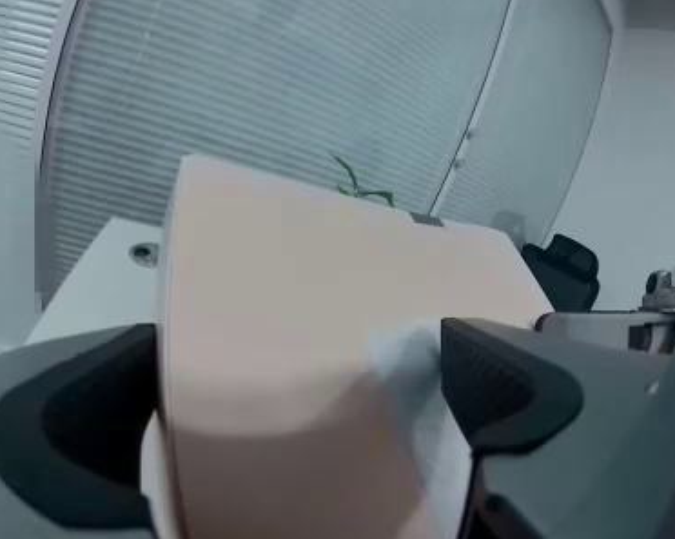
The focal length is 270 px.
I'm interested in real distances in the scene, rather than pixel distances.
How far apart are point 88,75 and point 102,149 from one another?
0.16 meters

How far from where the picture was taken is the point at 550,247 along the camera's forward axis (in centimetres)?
127.1

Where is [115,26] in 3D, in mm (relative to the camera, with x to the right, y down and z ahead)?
(-432, -442, 286)

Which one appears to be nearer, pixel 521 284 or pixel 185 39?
pixel 521 284

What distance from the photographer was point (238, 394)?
0.07 metres

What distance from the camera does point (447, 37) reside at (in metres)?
0.56

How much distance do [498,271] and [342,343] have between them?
115 millimetres

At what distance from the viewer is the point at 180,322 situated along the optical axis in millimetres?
65

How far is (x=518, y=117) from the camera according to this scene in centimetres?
83.5

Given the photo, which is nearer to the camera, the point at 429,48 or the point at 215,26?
the point at 215,26

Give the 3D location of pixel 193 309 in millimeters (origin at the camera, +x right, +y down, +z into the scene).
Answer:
(-37, 12, 68)

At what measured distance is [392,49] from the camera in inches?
21.09

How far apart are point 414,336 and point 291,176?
1.956 ft

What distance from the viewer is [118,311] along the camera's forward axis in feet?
0.88

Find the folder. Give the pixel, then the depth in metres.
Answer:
(294, 334), 0.080 metres

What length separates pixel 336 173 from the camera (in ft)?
2.21

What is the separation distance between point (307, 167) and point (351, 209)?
57.1cm

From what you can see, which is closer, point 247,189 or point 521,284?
point 247,189
